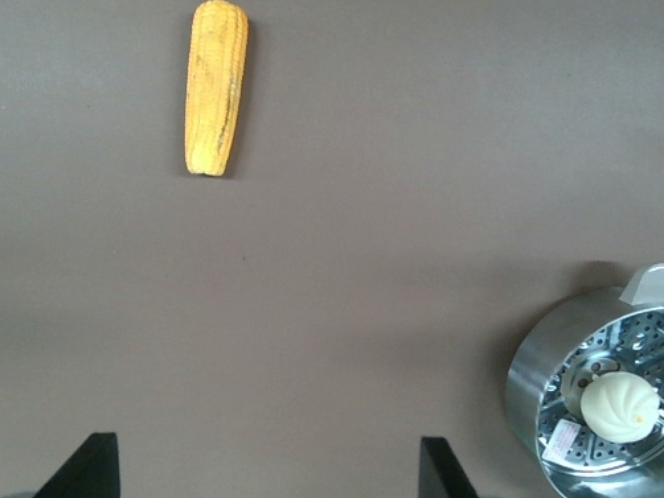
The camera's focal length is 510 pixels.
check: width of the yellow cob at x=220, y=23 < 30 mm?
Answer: No
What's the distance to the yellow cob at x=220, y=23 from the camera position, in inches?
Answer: Approx. 17.5 in
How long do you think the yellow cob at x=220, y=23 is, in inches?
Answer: Approx. 5.9 in
